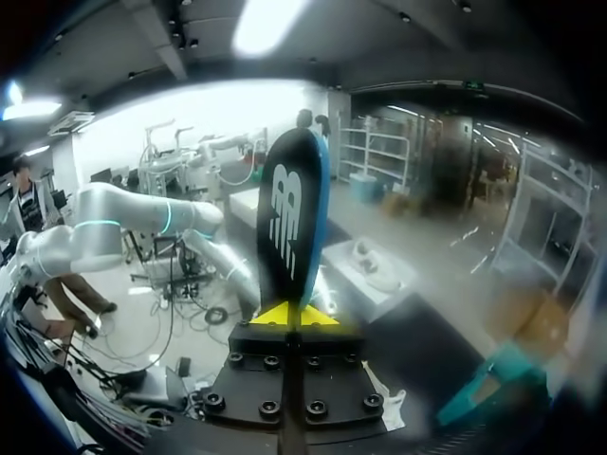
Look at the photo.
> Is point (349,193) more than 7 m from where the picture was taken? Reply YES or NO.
NO
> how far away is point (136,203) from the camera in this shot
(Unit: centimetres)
35.7 cm, roughly.
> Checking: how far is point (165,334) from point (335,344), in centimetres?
Looks like 180.3 cm.
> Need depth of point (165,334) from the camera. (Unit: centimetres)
Roughly 122.8 cm.
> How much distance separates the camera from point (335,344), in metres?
I'd say 0.071 m.
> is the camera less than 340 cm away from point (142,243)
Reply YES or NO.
YES
